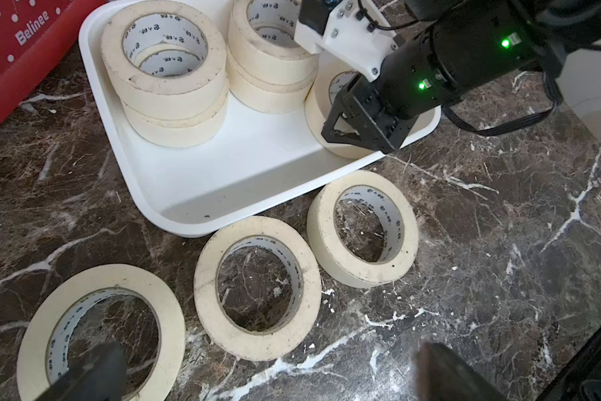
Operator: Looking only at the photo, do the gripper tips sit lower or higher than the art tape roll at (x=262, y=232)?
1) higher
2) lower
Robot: 2)
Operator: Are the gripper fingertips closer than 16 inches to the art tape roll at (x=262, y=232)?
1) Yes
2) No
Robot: 1)
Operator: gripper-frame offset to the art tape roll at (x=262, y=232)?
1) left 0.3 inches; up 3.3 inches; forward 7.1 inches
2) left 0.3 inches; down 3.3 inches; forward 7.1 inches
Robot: 2)
